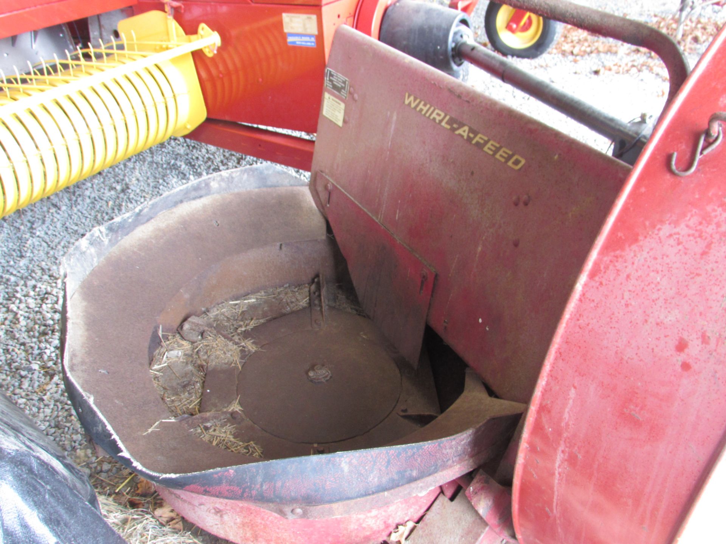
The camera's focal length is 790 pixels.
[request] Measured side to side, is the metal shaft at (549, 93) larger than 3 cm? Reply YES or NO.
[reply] YES
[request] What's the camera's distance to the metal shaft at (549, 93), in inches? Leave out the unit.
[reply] 107.1
